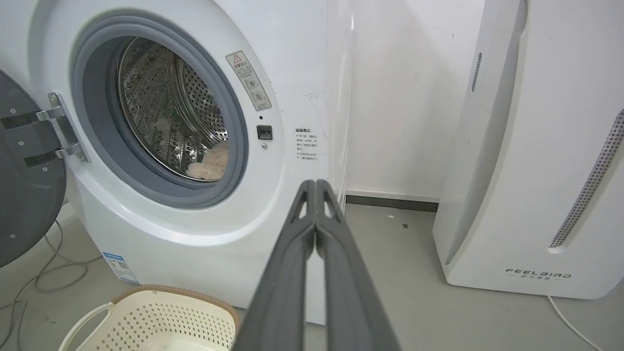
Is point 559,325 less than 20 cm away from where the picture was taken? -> nope
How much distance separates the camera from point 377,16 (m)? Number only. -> 0.665
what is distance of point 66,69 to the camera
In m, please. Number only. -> 0.393
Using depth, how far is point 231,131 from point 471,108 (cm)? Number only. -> 51.8
